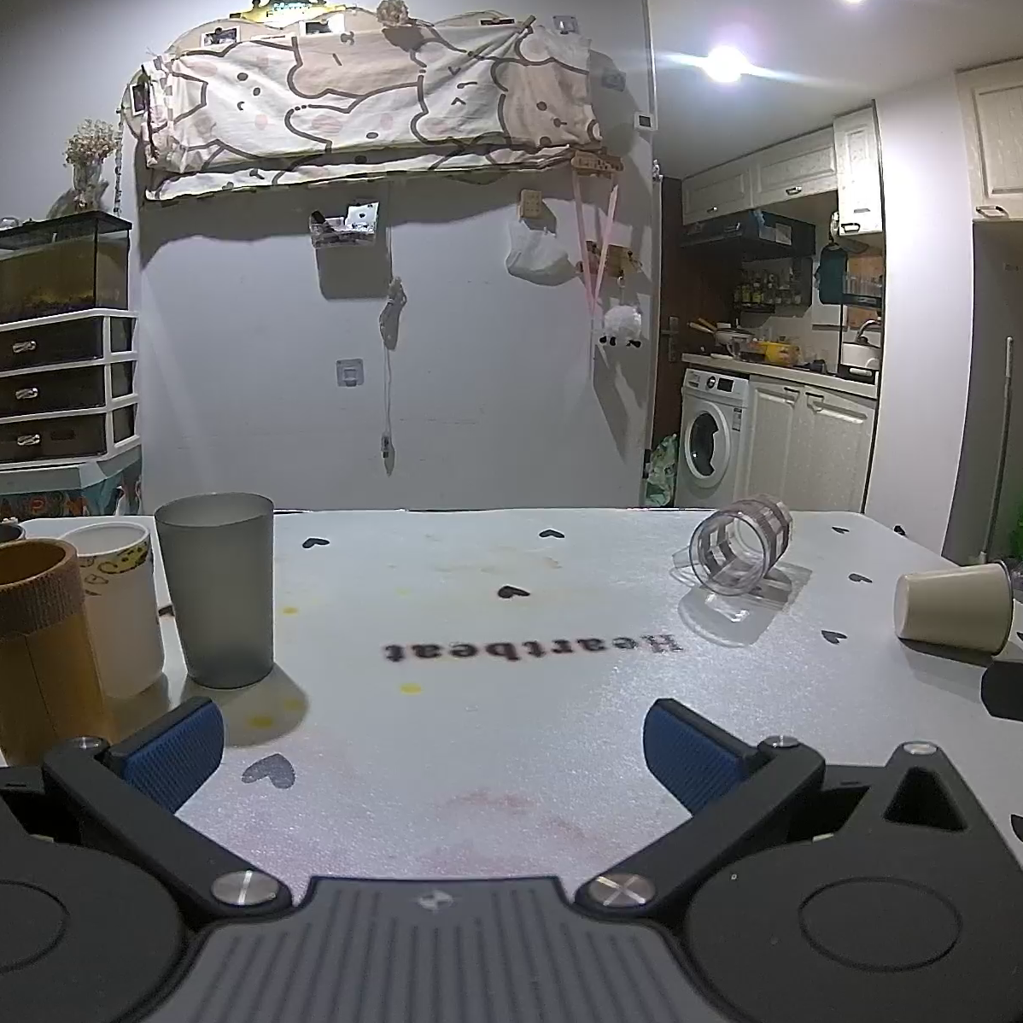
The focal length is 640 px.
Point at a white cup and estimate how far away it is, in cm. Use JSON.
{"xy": [119, 600], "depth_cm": 33.2}
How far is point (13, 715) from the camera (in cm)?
24.9
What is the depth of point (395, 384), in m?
1.26
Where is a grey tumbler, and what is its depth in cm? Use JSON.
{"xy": [213, 538], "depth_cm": 34.5}
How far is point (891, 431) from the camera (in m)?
1.65
